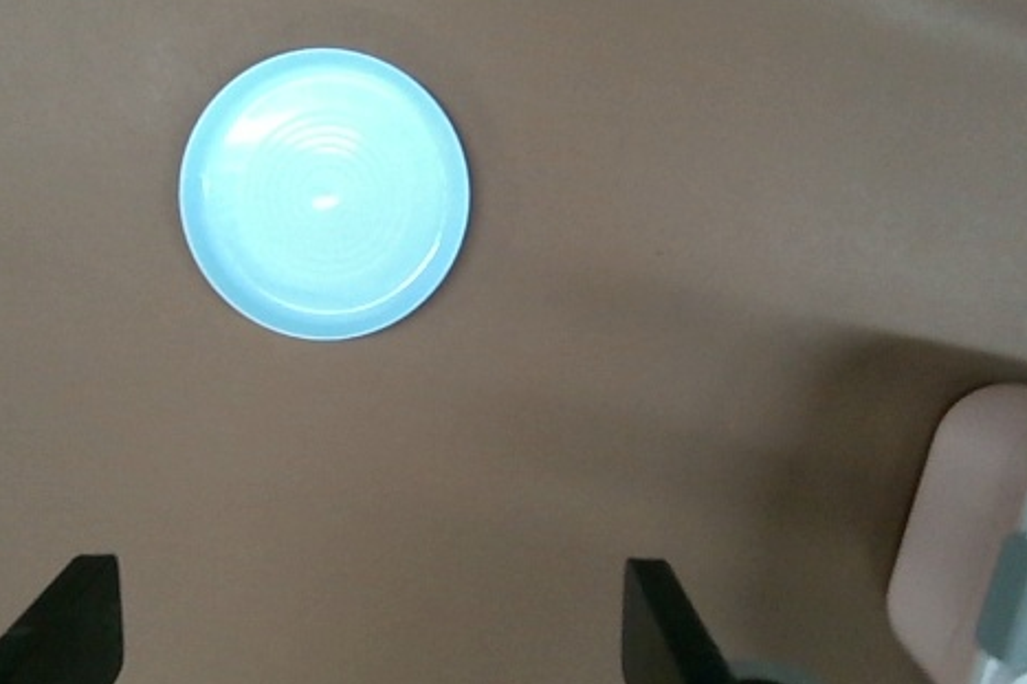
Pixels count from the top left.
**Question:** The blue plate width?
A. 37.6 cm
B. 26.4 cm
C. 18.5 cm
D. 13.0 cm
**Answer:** C. 18.5 cm

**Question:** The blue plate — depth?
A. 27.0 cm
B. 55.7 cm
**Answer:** B. 55.7 cm

